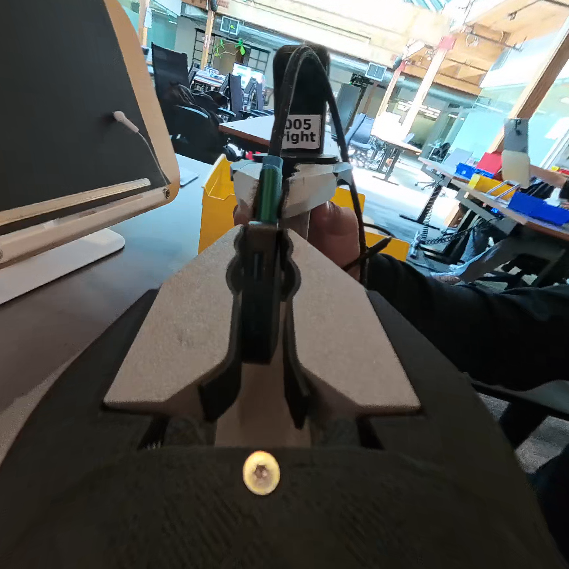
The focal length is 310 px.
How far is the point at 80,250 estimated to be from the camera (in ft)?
1.127

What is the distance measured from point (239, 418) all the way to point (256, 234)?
0.178m

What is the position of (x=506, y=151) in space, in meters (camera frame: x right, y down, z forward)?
(1.609, -0.994, 2.285)

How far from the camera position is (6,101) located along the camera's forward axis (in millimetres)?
197

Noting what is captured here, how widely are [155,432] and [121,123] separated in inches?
13.55

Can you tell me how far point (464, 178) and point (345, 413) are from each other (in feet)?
11.762

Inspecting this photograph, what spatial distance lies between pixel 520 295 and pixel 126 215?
0.462 meters

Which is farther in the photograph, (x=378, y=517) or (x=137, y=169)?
(x=137, y=169)

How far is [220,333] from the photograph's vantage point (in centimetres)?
8.1

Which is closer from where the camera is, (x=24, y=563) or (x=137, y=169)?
(x=24, y=563)

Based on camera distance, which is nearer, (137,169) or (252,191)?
(252,191)

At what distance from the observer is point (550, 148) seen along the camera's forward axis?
4.673 meters

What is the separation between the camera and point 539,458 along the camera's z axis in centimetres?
144.2

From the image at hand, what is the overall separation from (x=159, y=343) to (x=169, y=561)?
4.3cm

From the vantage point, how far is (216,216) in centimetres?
38.1

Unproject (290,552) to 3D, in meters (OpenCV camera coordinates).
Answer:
(0.000, 0.036, 0.045)

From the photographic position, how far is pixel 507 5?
4.654m

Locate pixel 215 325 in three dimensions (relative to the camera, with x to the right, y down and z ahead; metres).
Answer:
(-0.019, 0.010, 0.083)

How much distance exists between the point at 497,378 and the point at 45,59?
1.868ft

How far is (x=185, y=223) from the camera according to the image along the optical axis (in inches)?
19.35

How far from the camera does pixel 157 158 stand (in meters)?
0.349

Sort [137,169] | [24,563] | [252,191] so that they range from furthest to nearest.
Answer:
[137,169], [252,191], [24,563]

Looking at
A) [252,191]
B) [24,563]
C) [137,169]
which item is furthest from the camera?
[137,169]
